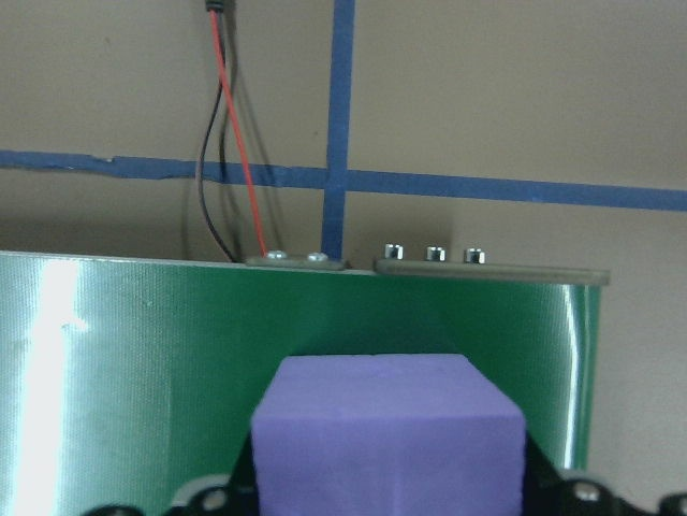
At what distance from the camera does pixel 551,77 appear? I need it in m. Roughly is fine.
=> Pixel 551,77 sits about 0.24 metres away.
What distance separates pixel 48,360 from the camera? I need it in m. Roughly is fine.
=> About 0.17 metres from the camera.
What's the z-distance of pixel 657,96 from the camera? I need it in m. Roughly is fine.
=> 0.24 metres from the camera.
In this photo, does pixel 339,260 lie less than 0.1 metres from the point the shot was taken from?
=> no
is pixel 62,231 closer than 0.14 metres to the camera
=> no
